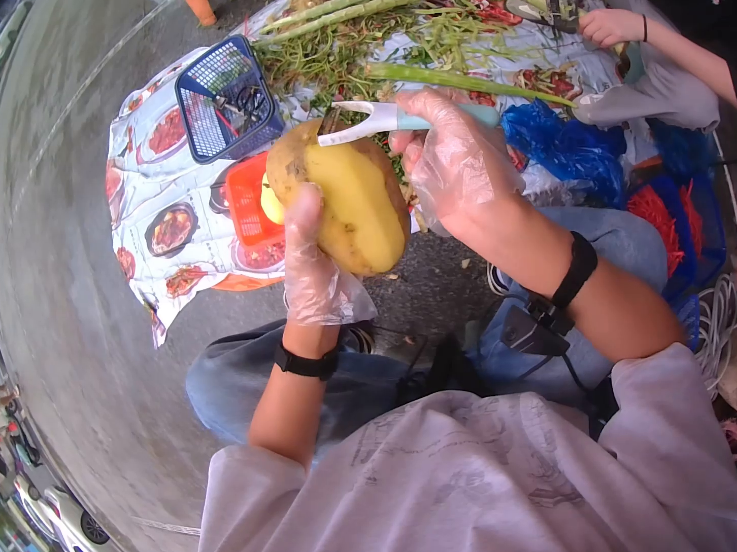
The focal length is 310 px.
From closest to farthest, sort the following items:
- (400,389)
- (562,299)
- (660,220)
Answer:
1. (562,299)
2. (400,389)
3. (660,220)

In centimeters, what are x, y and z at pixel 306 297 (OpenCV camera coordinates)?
(-5.6, 1.9, 27.9)

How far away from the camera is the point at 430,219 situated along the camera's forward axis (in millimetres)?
239

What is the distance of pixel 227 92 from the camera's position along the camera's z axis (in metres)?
0.752

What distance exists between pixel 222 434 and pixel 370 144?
0.399 metres

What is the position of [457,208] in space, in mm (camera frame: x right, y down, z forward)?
(59, -45, 199)

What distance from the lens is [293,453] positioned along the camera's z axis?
31.6 cm

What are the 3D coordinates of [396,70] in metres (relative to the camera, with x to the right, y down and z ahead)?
(0.062, -0.519, 0.662)

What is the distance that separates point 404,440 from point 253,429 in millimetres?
181

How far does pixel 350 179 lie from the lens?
0.234 meters

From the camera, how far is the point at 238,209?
0.700 meters

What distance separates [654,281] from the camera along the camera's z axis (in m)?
0.231

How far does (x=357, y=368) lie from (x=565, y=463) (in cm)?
35.4

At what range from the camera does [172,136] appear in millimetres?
798

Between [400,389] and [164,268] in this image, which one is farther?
[164,268]

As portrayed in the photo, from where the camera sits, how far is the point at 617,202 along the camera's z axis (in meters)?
0.573

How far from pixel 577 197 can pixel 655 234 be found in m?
0.534

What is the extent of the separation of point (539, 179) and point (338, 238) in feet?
2.102

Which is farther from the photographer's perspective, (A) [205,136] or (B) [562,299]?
(A) [205,136]

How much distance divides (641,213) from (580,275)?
2.364 ft

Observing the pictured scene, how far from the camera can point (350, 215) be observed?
9.84 inches

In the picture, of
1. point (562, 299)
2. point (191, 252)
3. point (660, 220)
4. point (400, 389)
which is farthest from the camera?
point (191, 252)
